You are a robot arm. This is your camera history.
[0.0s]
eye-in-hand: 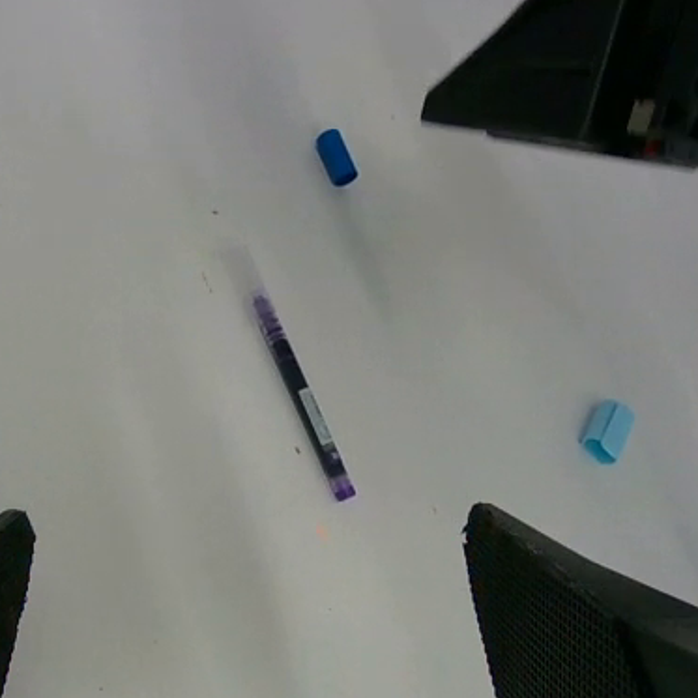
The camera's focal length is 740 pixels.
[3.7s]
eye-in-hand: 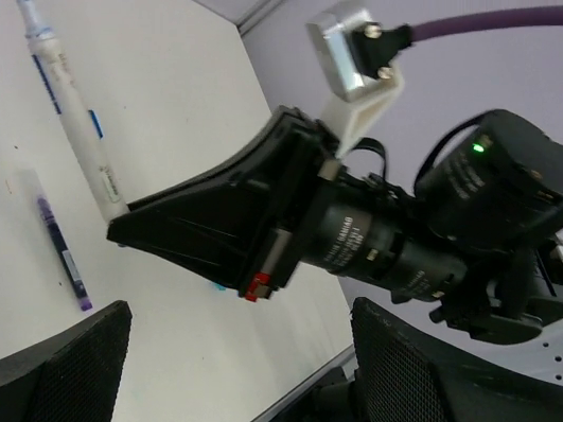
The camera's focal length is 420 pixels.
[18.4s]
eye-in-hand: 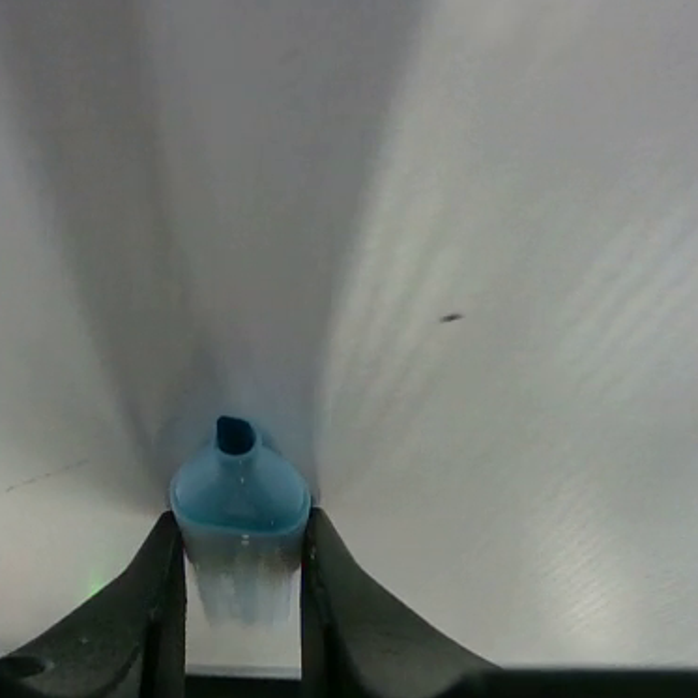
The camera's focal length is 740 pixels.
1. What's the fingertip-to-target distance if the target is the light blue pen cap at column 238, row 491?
2.3 cm
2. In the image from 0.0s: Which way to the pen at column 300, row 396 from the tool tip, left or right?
right
